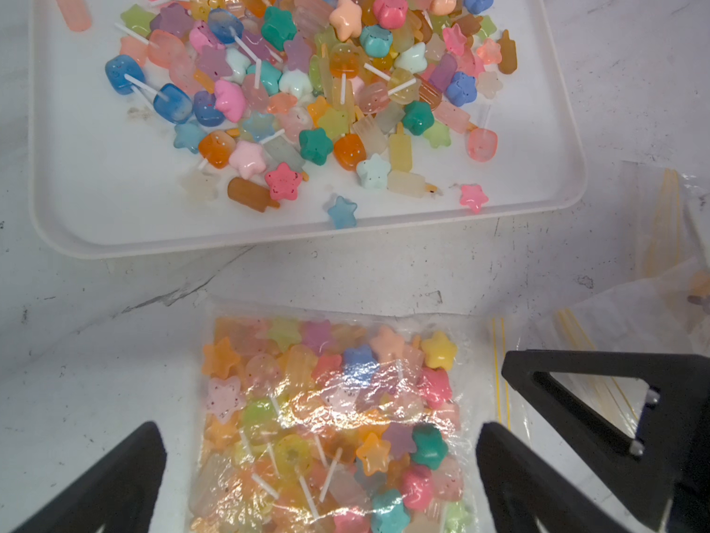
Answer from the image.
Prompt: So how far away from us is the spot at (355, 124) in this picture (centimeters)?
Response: 22.0 centimeters

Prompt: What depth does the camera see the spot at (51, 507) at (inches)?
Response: 2.3 inches

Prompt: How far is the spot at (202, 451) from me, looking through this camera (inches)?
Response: 6.8 inches

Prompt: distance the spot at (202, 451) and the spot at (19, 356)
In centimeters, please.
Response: 11.2 centimeters

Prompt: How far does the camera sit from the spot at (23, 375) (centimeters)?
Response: 15.7 centimeters

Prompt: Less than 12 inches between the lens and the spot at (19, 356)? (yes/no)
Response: Yes

